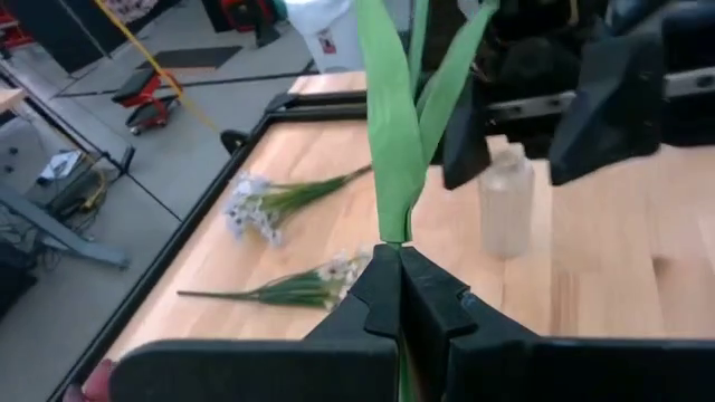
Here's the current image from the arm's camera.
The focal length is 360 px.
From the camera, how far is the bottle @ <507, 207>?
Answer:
It's roughly 36.3 cm from the lens.
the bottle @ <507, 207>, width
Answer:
Looks like 5.1 cm.
